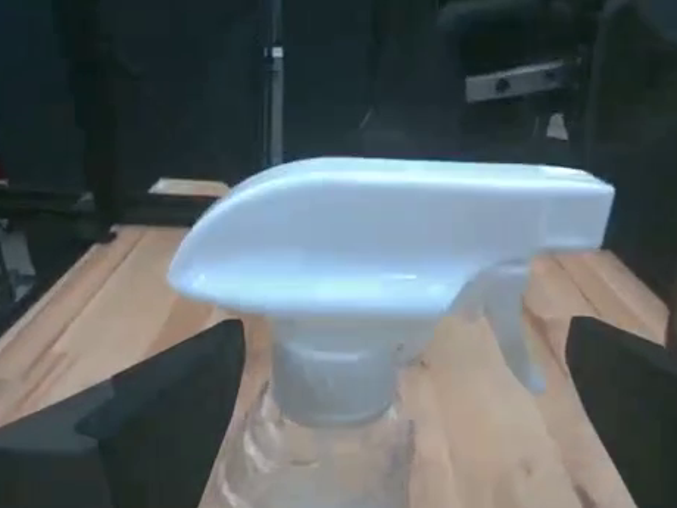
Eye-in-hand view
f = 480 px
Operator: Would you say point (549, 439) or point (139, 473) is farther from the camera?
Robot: Point (549, 439) is the more distant one.
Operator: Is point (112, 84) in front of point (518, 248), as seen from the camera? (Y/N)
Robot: N
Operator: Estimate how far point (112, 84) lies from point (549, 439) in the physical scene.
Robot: Looks like 25.0 inches.
